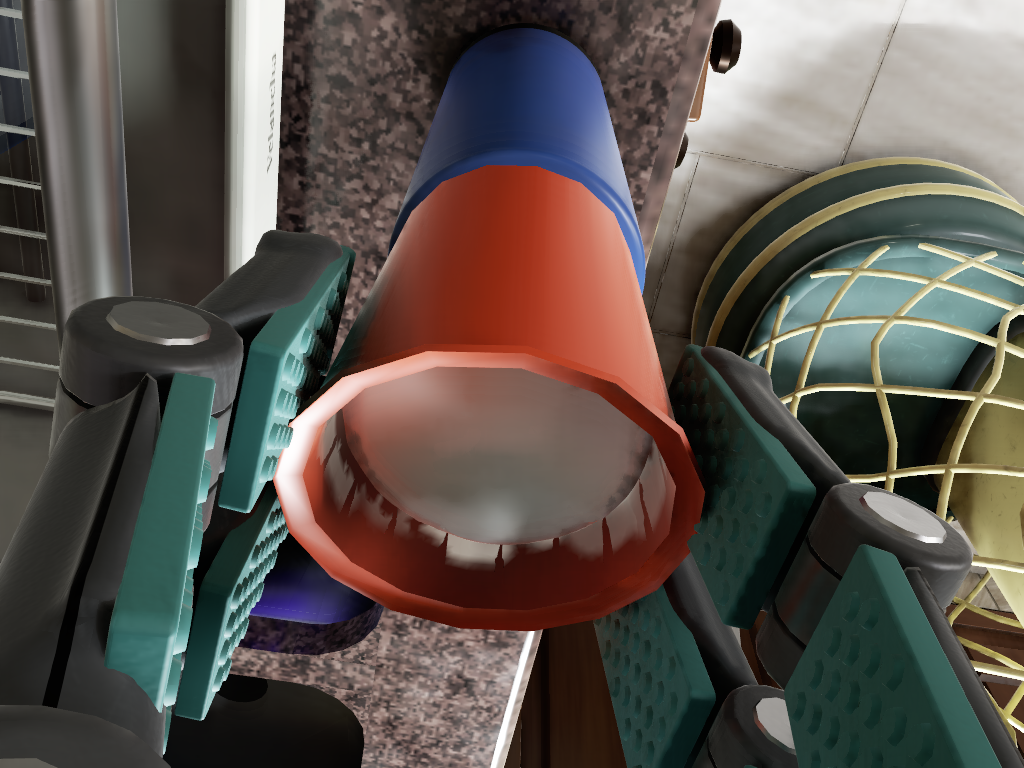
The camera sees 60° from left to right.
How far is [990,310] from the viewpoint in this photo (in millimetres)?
1211

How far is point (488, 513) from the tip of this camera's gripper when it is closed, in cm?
1.0

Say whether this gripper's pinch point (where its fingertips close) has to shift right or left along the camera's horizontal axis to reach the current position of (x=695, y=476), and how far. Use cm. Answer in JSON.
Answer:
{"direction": "right", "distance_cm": 2.8}

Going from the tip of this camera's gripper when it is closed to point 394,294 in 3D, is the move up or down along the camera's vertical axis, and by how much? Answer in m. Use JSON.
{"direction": "up", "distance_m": 0.027}

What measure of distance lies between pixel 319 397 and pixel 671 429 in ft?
0.14

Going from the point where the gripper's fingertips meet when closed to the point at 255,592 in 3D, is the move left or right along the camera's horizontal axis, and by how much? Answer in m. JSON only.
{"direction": "left", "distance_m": 0.031}

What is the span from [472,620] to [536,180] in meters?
0.07

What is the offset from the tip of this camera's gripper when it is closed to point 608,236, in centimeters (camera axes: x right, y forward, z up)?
(2.0, 1.1, 3.8)

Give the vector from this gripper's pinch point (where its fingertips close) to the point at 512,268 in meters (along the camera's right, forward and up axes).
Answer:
(0.005, -0.012, 0.030)

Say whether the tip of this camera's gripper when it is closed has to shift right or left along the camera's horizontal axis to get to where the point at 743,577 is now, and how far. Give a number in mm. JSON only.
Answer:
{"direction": "right", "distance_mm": 31}

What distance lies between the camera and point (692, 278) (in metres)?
1.44

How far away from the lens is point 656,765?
0.367 feet

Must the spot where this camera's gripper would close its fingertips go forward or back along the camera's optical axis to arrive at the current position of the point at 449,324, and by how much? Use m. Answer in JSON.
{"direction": "back", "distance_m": 0.023}

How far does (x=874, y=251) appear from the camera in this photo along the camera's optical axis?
1.14 meters

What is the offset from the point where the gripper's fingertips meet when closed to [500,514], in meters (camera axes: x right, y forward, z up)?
(0.003, 0.009, -0.005)

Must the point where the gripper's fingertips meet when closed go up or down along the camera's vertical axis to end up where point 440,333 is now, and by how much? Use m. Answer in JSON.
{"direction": "up", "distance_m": 0.021}

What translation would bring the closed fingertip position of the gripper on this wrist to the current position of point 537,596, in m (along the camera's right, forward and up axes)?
(0.008, 0.007, -0.017)

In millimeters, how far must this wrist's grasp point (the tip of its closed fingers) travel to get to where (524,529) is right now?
15

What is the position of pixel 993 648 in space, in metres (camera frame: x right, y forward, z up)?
(0.857, 1.565, -0.471)

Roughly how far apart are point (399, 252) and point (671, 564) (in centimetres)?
6.2
